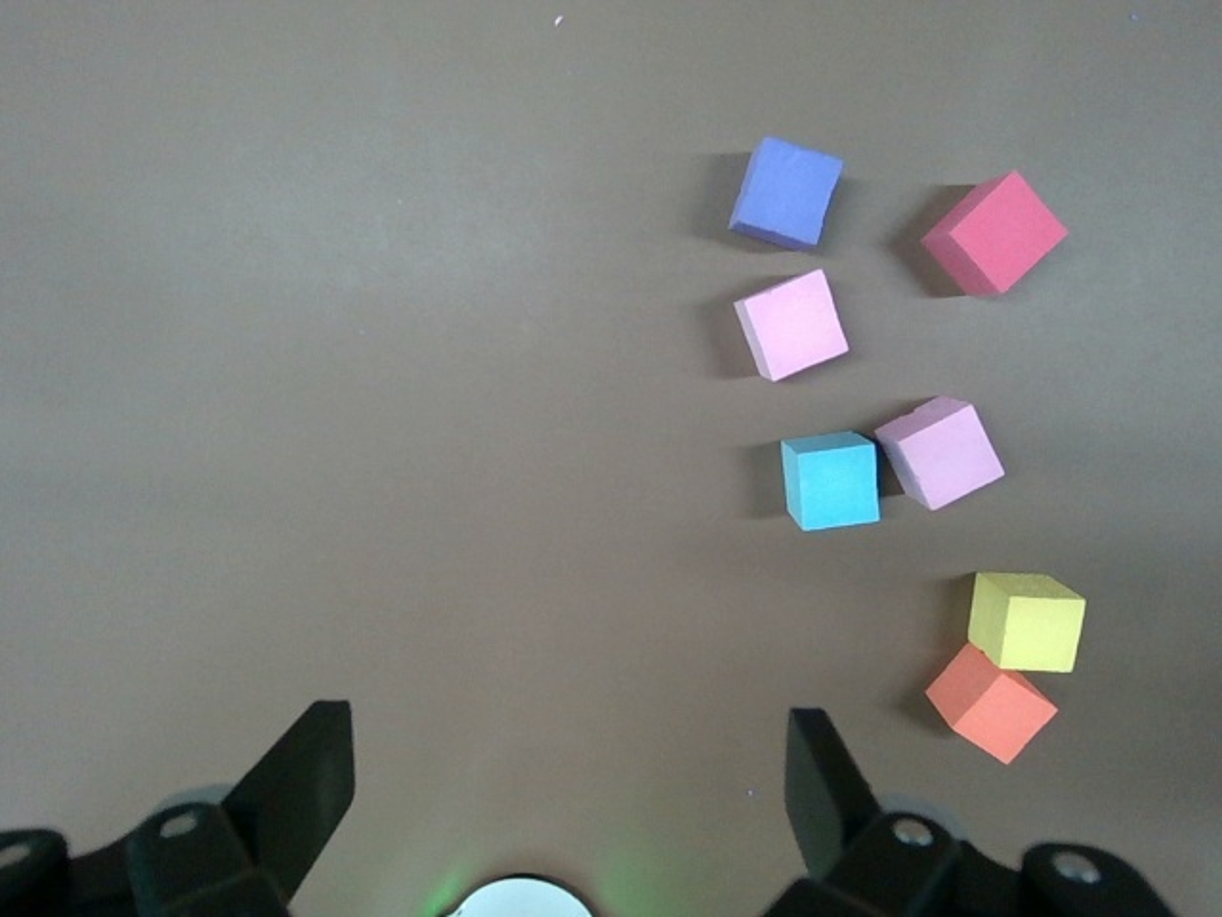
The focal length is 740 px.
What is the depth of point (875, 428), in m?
0.61
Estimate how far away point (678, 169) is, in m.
0.57
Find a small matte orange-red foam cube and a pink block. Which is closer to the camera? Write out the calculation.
Small matte orange-red foam cube: at (990, 705), depth ≈ 59.1 cm
Pink block: at (791, 323), depth ≈ 53.5 cm
Compare the depths: 53.5 < 59.1
Closer to the camera: pink block
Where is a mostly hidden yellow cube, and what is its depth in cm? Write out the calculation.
Position in the image: (1024, 625)
Edges: (1021, 669), (1032, 574)
Size in the image = √((1032 − 1021)² + (669 − 574)²) = 96 px
Actual size ≈ 7.9 cm
Distance from the camera = focal length × actual size ÷ size in the image = 740 × 7.9 ÷ 96 = 60.9 cm
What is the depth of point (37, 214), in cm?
58.8
